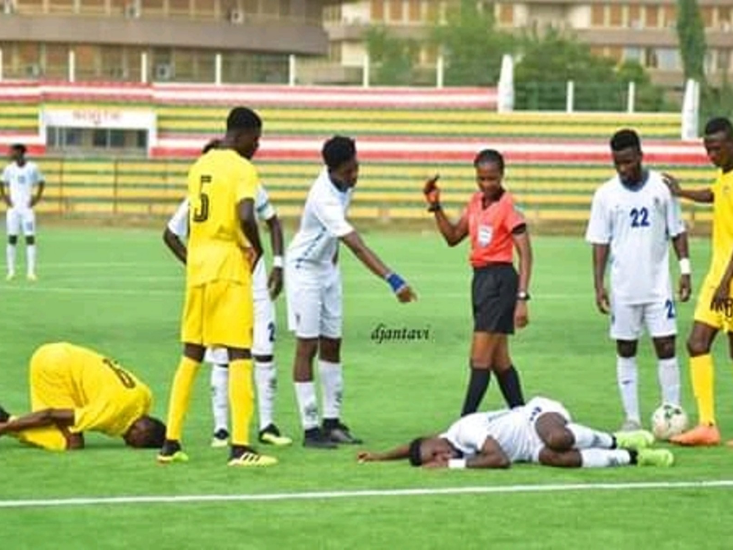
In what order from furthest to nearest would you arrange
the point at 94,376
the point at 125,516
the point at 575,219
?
the point at 575,219 > the point at 94,376 > the point at 125,516

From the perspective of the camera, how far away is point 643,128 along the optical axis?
62065 mm

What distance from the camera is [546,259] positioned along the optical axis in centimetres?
4223

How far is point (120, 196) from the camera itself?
58191 mm

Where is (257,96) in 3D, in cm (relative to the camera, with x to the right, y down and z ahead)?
(-332, -543, 6599)

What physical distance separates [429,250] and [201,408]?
28489 millimetres

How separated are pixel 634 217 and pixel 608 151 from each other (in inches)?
1776

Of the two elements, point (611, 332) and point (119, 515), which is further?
point (611, 332)

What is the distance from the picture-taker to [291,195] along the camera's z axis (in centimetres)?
5812

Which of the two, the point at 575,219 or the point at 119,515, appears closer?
the point at 119,515

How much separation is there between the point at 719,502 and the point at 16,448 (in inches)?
185

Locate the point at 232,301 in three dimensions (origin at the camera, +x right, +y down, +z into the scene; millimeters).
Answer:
(-823, 165, 13325)

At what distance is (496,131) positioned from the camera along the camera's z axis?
205 feet

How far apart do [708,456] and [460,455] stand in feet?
5.92

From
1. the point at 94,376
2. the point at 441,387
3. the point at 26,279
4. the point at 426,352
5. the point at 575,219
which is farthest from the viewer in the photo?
the point at 575,219

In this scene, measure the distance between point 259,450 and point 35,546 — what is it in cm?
386

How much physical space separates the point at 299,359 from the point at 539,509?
142 inches

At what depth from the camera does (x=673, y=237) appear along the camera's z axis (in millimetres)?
15197

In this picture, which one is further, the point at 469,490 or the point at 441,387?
the point at 441,387

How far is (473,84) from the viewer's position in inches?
2734

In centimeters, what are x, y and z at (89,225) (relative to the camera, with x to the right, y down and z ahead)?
(-716, -128, 5597)

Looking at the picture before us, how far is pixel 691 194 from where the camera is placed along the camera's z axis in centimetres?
1535

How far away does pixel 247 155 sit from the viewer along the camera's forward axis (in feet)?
44.7
